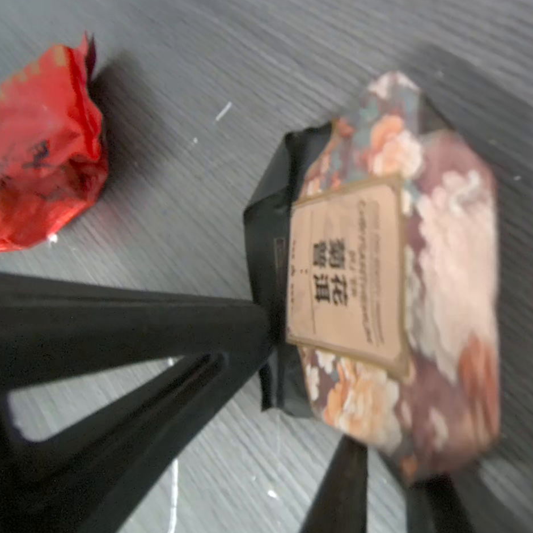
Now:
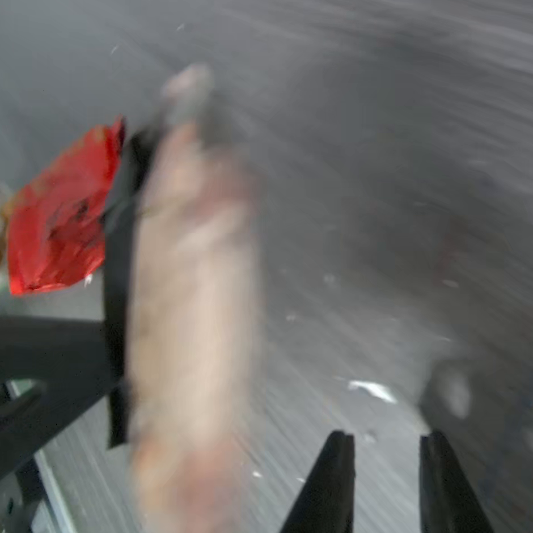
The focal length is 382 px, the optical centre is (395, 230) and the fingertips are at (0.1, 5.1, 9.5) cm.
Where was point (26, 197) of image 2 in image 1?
out of view
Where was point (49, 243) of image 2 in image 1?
out of view
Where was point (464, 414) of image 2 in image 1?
out of view
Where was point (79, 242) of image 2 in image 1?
[37, 194]
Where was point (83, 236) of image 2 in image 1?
[42, 187]
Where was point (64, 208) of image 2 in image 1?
[18, 151]
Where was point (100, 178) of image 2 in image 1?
[62, 114]
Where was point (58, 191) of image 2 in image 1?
[9, 127]
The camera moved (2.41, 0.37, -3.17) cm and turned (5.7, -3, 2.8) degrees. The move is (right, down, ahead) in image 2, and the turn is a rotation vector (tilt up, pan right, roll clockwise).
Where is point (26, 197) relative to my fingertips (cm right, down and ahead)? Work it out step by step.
Same point in image 1: out of view, so can't triangulate
Estimated depth ≈ 20.7 cm
Right of the camera = (x - centre x) * depth / focal length = (26 - 395) * 20.7 / 382 = -20.0 cm
Down from the camera = (y - centre y) * depth / focal length = (197 - 230) * 20.7 / 382 = -1.8 cm
From the fingertips = (right, down, depth) - fingertips = (-20.0, -1.8, 20.7) - (0.1, 5.1, 9.5) = (-20.1, -6.9, 11.2) cm
Between the fingers? no
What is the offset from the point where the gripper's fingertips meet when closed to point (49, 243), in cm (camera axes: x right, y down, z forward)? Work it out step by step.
Same point in image 1: out of view, so can't triangulate
Estimated depth ≈ 18.8 cm
Right of the camera = (x - centre x) * depth / focal length = (49 - 395) * 18.8 / 382 = -17.0 cm
Down from the camera = (y - centre y) * depth / focal length = (243 - 230) * 18.8 / 382 = 0.6 cm
From the fingertips = (right, down, depth) - fingertips = (-17.0, 0.6, 18.8) - (0.1, 5.1, 9.5) = (-17.1, -4.5, 9.3) cm
Between the fingers? no
